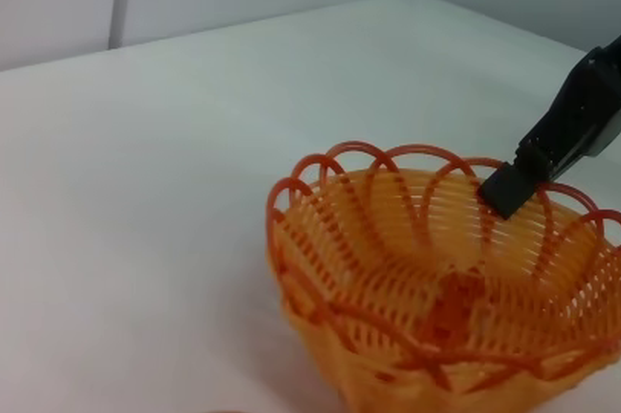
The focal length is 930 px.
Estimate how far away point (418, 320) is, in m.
0.35
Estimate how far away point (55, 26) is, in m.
0.52
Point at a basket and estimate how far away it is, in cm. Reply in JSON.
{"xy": [358, 357], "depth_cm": 27.4}
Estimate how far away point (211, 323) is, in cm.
33.5
